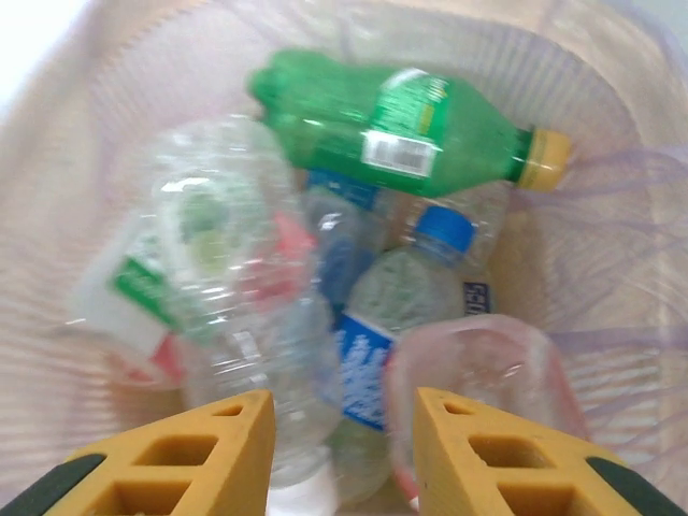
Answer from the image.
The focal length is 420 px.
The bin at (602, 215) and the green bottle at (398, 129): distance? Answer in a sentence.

The segment joining the bin at (602, 215) and the green bottle at (398, 129) has a length of 0.097 meters.

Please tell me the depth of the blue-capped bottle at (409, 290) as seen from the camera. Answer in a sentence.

The camera sees the blue-capped bottle at (409, 290) at a depth of 0.206 meters.

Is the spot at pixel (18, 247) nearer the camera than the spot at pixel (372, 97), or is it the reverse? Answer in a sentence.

Looking at the spot at pixel (18, 247) and the spot at pixel (372, 97), the camera sits closer to the spot at pixel (18, 247).

